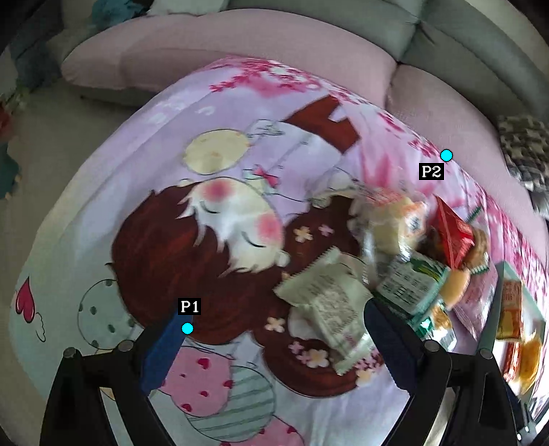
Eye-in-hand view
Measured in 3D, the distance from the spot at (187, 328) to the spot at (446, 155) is 45.4 cm.
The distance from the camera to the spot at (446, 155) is 30.5 cm.
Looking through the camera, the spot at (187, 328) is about 9.8 cm away.
